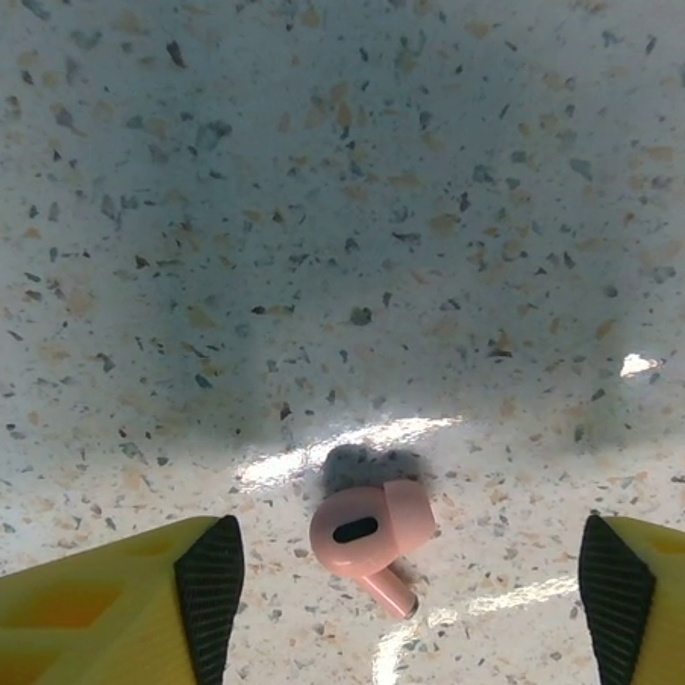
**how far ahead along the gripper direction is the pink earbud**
7 mm

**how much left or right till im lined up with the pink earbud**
8 mm left

